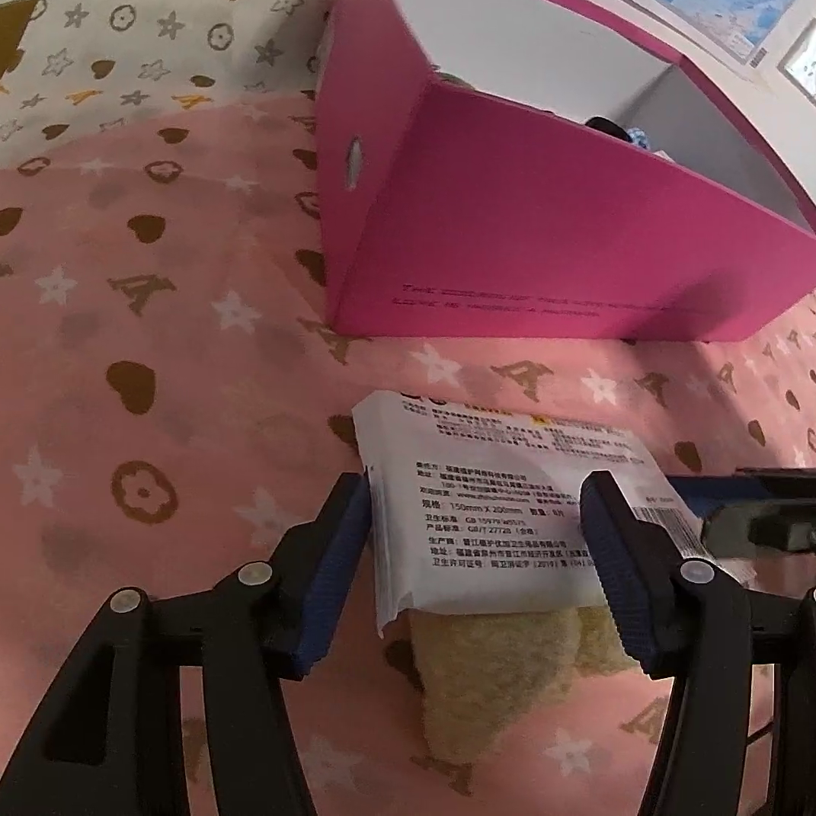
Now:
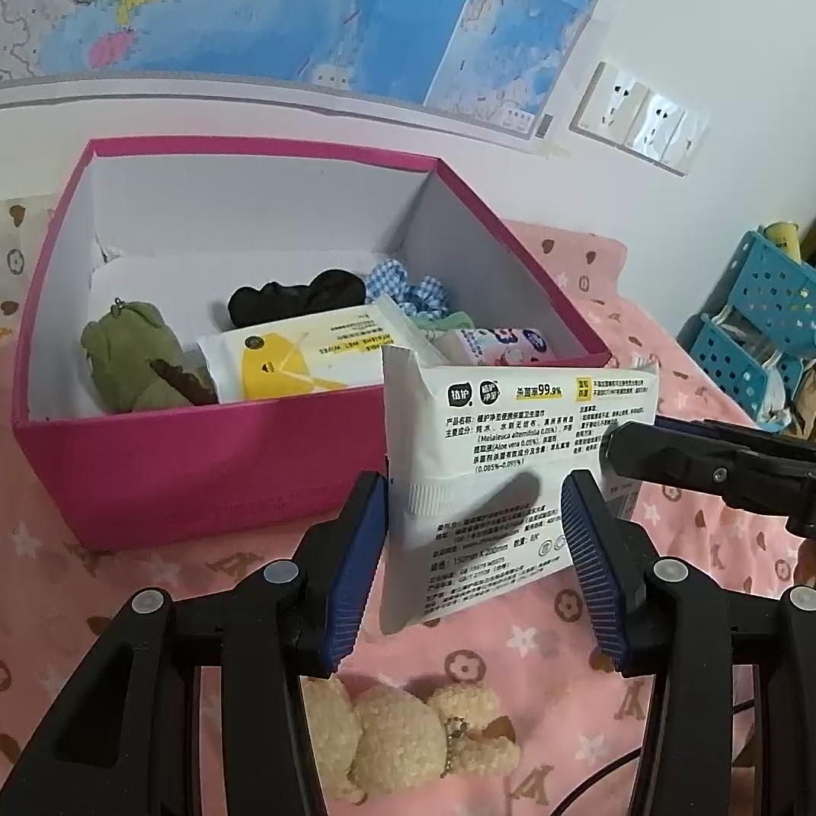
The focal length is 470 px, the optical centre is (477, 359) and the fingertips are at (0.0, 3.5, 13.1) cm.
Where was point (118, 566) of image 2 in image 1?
[379, 354]
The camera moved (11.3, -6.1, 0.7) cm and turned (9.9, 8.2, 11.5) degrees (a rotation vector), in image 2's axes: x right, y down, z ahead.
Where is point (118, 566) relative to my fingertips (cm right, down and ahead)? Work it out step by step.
Match in image 1: (379, 354)
Lens distortion: too large to triangulate
Depth ≈ 15.9 cm
Right of the camera ≈ -17.1 cm
Down from the camera ≈ 9.9 cm
From the fingertips = (right, down, depth) − fingertips = (-17.1, 9.9, 15.9) − (0.0, 3.5, 13.1) = (-17.1, 6.4, 2.8) cm
Would the fingertips close on that exact spot? no
